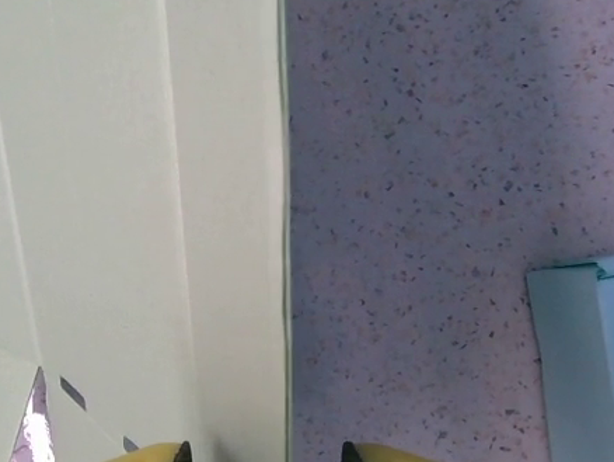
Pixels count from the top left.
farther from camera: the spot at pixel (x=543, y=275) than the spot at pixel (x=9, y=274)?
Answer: yes
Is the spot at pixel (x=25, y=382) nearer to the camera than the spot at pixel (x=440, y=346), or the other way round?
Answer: spot at pixel (x=25, y=382)
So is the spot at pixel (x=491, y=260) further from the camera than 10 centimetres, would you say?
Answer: yes
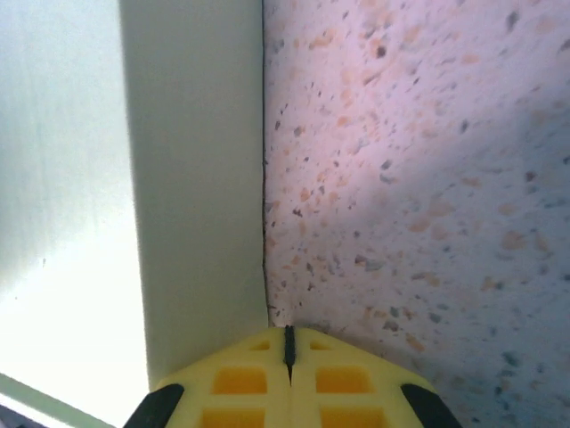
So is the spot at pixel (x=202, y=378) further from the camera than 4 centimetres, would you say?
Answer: yes
